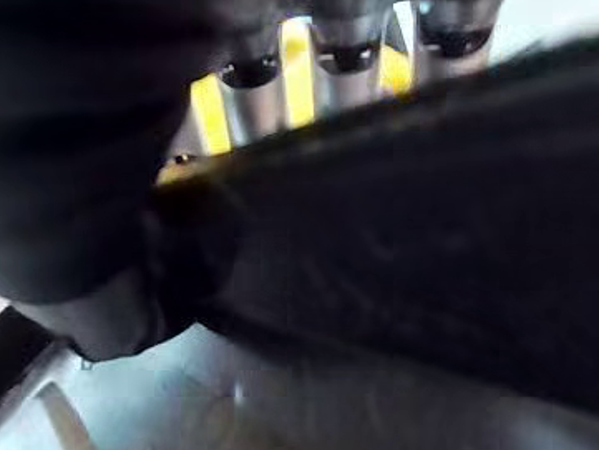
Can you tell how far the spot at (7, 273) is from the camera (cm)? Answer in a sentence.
Looking through the camera, the spot at (7, 273) is about 7.8 centimetres away.
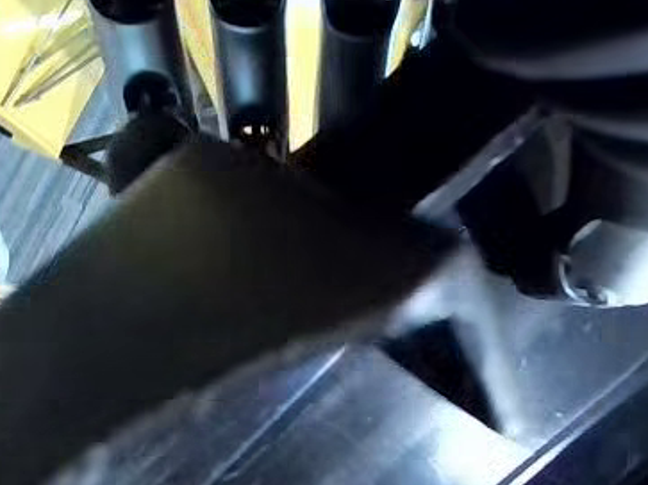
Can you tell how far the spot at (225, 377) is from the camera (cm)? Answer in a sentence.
Looking through the camera, the spot at (225, 377) is about 6.6 centimetres away.
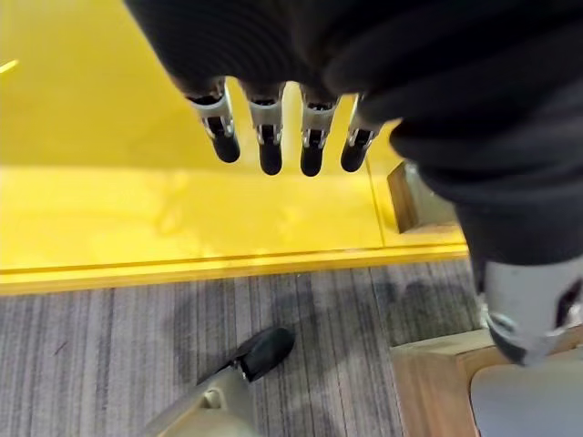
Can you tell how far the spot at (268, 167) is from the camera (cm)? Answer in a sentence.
Looking through the camera, the spot at (268, 167) is about 18.0 centimetres away.
